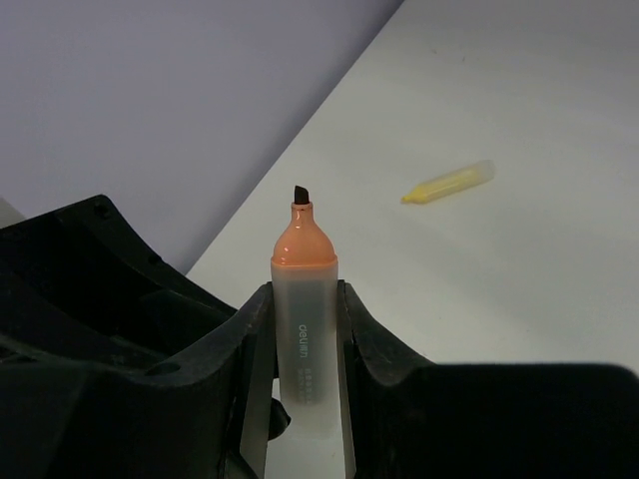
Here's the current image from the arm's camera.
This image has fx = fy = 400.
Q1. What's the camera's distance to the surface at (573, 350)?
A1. 31.1 cm.

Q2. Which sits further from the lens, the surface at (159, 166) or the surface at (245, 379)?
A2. The surface at (159, 166).

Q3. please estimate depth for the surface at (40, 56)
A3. 42.1 cm.

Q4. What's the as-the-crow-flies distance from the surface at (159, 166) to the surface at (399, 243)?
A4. 35.3 cm.

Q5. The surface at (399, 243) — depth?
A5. 43.7 cm.

